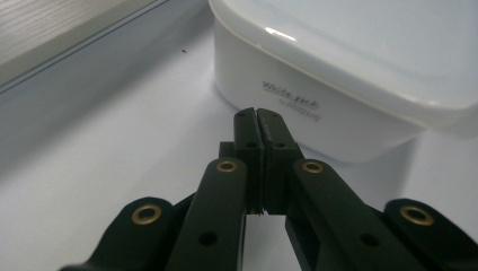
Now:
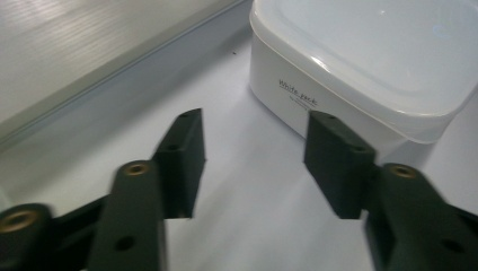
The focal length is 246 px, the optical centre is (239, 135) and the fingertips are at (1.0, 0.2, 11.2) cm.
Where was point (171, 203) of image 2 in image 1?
out of view
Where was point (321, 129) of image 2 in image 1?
[291, 181]
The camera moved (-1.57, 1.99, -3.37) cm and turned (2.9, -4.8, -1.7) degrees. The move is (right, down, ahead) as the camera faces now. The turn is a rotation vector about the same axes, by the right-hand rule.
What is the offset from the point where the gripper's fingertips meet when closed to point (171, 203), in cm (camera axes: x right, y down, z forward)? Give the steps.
Same point in image 1: out of view, so can't triangulate
Depth by eye: about 8.3 cm
Right of the camera = (x - centre x) * depth / focal length = (171 - 239) * 8.3 / 246 = -2.3 cm
Down from the camera = (y - centre y) * depth / focal length = (203 - 135) * 8.3 / 246 = 2.3 cm
Offset = (right, down, depth) - fingertips = (-2.3, 2.3, 8.3) - (1.0, 0.2, 11.2) = (-3.3, 2.1, -2.9) cm
Between the fingers? maybe
